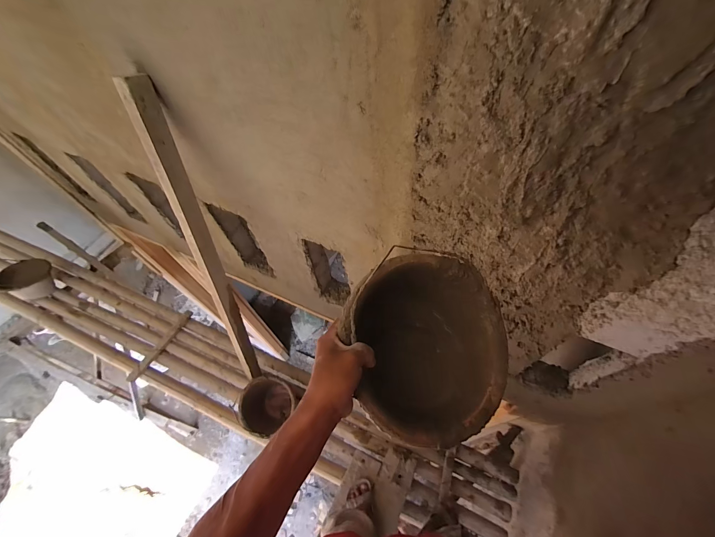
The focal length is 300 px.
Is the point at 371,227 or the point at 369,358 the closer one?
the point at 369,358

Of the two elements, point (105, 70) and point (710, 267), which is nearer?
point (710, 267)

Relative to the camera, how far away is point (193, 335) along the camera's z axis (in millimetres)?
1755

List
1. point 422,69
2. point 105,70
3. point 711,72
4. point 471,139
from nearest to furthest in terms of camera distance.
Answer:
point 711,72 < point 422,69 < point 471,139 < point 105,70

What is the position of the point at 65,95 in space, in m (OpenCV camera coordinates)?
(-0.899, -0.533, 0.931)

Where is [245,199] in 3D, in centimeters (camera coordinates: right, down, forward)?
(-33.9, -21.0, 91.9)

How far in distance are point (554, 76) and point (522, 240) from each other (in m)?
0.278

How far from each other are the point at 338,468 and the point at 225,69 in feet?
5.051

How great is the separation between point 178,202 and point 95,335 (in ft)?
6.835

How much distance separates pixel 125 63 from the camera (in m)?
0.681

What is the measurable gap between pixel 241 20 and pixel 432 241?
0.511 meters

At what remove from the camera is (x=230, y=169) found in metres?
0.842

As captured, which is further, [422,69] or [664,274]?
[664,274]

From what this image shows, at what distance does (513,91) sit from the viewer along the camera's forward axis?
1.239 ft

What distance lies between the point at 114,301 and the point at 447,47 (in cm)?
252.7

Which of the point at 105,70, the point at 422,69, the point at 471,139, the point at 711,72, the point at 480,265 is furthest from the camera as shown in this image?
the point at 105,70

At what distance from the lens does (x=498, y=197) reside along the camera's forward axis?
49.7 cm

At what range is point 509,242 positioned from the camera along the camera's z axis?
22.57 inches

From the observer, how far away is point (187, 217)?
0.854 meters

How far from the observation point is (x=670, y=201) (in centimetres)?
40.1

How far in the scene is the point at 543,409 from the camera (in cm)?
114.6

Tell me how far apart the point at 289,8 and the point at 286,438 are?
1.789ft

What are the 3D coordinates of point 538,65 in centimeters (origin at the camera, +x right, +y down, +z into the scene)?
(20.8, -23.4, 34.8)
